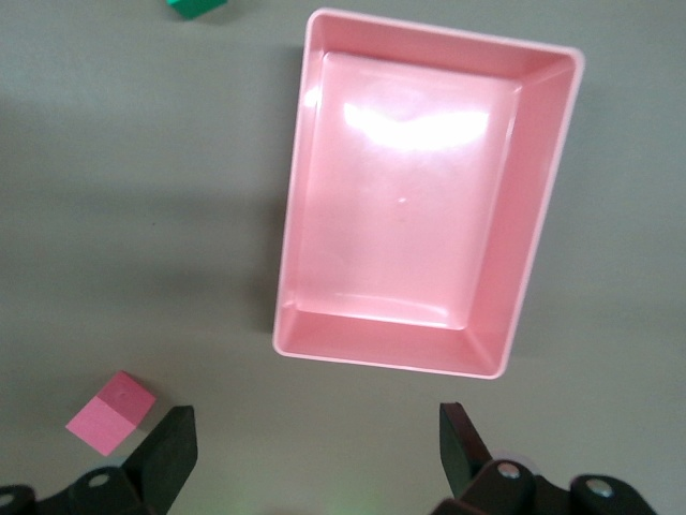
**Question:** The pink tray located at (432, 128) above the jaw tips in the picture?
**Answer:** Yes

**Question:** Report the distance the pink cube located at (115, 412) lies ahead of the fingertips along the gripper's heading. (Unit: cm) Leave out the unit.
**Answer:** 30.3

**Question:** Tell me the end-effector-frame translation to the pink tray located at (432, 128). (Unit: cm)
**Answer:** right: 11.2, up: 17.1 and forward: 32.3

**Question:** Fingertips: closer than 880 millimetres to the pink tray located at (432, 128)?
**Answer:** Yes

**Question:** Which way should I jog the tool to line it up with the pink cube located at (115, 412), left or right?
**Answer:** left

